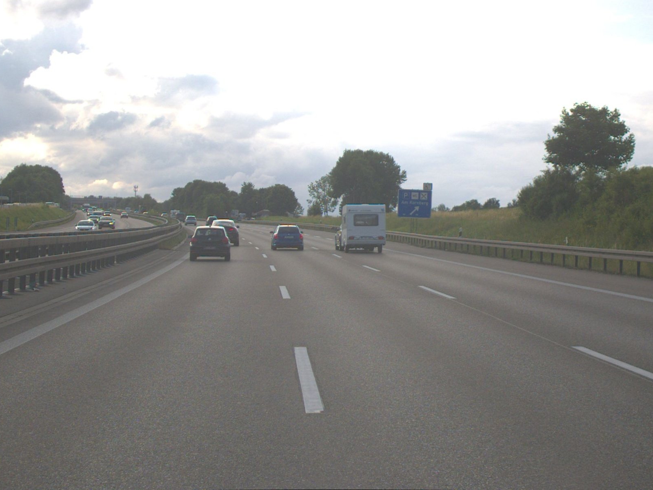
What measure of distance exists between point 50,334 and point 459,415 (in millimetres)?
9024

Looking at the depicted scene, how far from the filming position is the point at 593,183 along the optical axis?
74718 millimetres

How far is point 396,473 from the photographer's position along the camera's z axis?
27.8 feet

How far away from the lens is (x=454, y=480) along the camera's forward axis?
828 cm

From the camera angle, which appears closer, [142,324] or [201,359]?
[201,359]

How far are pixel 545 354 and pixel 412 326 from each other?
14.7ft

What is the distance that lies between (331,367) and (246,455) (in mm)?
5667

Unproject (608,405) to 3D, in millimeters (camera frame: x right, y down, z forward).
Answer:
(2371, 1343, 11765)

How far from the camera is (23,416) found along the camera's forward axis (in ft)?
35.8

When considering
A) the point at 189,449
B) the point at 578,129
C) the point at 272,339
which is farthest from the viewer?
the point at 578,129

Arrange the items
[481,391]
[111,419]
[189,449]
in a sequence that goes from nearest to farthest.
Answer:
[189,449]
[111,419]
[481,391]

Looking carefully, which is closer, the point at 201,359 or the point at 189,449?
the point at 189,449

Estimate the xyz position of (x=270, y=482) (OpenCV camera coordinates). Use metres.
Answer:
(-0.33, 1.38, 8.21)

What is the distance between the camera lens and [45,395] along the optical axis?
12201mm

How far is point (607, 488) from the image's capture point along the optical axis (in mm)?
8036

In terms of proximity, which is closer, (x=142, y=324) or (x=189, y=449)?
(x=189, y=449)

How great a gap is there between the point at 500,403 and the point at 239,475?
392 cm

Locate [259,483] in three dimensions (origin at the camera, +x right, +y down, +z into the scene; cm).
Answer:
(-39, 137, 809)

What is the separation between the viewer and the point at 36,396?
1209cm

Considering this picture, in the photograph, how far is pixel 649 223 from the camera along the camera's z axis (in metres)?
57.4

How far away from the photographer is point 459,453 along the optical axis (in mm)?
9277

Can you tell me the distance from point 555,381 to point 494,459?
4694 mm

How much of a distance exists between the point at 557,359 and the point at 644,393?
10.6 ft
